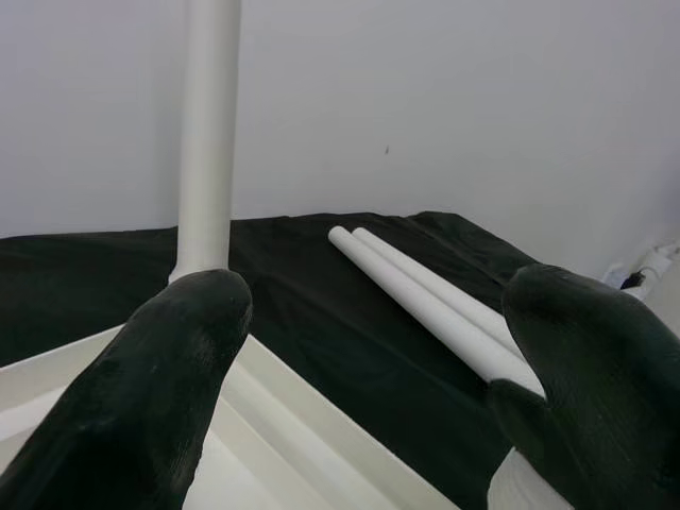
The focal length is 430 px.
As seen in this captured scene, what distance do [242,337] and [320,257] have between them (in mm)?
366

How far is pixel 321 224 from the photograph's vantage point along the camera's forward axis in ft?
1.725

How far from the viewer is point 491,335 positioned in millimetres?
365

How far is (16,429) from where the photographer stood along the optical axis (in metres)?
0.214

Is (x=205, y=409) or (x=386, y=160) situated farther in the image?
(x=386, y=160)

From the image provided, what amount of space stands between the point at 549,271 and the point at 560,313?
0.044 ft

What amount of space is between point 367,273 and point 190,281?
36.0 cm

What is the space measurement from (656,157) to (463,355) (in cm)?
83.1

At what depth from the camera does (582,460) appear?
73 mm

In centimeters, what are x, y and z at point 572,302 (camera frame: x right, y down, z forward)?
(4.1, 0.9, 7.8)

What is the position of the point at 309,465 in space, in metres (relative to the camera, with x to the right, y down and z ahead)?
(-0.019, 0.111, 0.223)

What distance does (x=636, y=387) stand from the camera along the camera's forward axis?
0.203 ft

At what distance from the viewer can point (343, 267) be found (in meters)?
0.454

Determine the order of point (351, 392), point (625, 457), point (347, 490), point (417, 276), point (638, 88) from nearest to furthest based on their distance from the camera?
point (625, 457) → point (347, 490) → point (351, 392) → point (417, 276) → point (638, 88)

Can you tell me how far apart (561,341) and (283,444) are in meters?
0.191

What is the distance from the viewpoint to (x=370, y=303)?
0.403 metres

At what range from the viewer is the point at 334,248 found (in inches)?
18.96

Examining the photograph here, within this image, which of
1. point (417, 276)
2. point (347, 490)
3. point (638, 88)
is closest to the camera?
point (347, 490)

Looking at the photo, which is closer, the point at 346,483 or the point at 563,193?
the point at 346,483

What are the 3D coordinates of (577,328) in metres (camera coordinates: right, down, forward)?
(0.041, 0.013, 0.075)

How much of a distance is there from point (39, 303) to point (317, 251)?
0.251 m

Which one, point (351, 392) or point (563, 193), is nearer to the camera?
point (351, 392)

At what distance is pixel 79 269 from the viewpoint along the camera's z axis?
0.349 m
